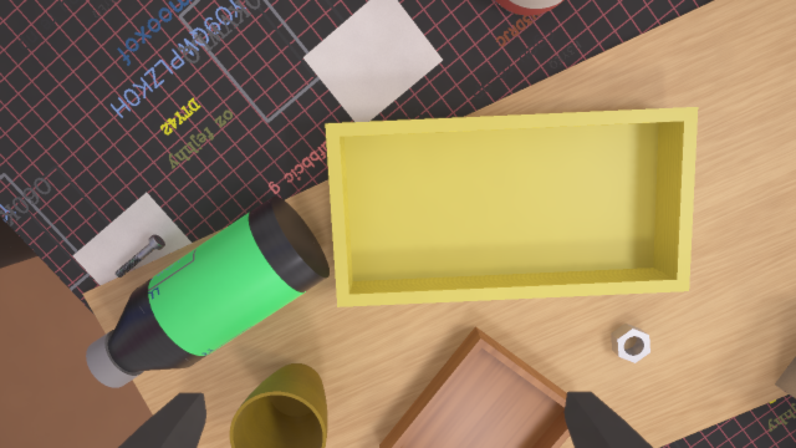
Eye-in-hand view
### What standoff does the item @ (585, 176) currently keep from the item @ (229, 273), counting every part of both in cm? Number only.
0.4

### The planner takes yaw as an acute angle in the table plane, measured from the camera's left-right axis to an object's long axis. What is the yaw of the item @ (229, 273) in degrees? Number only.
33

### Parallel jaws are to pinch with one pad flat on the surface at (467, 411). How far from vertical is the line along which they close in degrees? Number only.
0

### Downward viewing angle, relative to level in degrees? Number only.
81

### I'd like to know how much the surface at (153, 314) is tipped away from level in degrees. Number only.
23

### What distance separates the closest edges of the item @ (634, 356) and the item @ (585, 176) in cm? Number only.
3.0

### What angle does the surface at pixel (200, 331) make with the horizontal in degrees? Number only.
24

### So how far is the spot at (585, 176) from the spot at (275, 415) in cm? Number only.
23.6

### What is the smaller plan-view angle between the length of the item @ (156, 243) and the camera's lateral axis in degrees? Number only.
39

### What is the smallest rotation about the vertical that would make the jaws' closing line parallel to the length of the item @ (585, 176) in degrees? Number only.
3

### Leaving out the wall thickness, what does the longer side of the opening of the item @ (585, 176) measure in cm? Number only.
18.0

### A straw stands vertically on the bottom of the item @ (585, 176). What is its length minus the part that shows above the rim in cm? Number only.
2.7

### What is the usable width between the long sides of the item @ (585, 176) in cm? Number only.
8.5

